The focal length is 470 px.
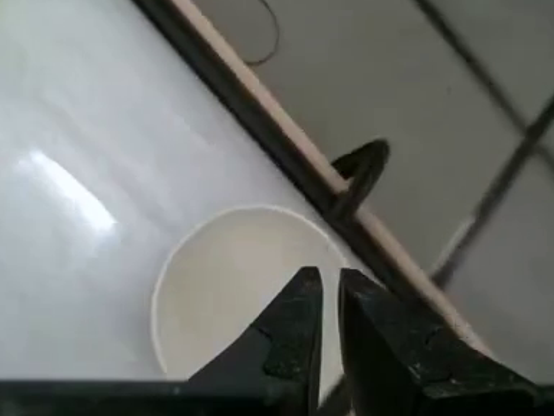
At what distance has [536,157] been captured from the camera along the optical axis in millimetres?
1688

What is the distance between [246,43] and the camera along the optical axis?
1.24 meters

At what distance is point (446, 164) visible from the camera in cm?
148.6

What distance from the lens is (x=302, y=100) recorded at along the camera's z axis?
1288 millimetres

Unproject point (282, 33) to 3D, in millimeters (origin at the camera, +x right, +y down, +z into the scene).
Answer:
(17, -487, 1296)

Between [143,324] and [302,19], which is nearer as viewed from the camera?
[143,324]

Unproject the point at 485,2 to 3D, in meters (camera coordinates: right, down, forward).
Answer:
(0.781, -0.770, 1.709)

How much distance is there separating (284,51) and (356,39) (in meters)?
0.26

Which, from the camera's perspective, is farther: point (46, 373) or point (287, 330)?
point (46, 373)

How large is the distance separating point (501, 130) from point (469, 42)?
333 millimetres

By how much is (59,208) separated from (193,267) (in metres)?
0.11

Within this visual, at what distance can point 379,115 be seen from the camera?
54.98 inches

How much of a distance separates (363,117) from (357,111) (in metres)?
0.03

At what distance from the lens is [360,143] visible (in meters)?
1.35

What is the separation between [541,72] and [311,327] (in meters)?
2.08

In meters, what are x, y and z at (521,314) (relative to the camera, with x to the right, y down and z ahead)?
(0.812, 0.353, 1.516)

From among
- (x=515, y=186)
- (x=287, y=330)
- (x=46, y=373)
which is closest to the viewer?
(x=287, y=330)

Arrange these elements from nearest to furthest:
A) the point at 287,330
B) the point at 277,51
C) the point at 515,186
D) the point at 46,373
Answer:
1. the point at 287,330
2. the point at 46,373
3. the point at 277,51
4. the point at 515,186

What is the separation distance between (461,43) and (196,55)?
1.47 meters

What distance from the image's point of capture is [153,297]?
13.68 inches

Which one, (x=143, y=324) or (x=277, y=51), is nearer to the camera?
(x=143, y=324)

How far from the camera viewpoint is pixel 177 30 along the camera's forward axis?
0.41 meters

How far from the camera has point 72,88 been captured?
378 mm
